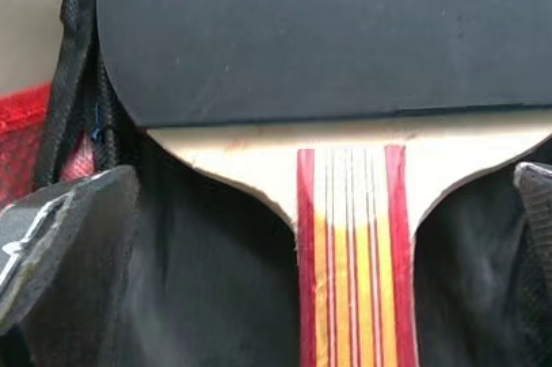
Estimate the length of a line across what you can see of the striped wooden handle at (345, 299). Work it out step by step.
Physical size ~ 2.4 cm
Edges: (300, 299), (412, 299)
Apparent size = 412 - 300 = 112 px
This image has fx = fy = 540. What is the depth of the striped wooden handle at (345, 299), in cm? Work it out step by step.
Distance = focal length * physical size / apparent size = 540 * 2.4 / 112 = 11.6 cm
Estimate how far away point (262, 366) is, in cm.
13.5
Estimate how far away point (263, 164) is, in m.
0.135
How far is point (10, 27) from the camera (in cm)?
19.5
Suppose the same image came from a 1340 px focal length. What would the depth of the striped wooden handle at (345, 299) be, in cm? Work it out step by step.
Distance = focal length * physical size / apparent size = 1340 * 2.4 / 112 = 28.7 cm
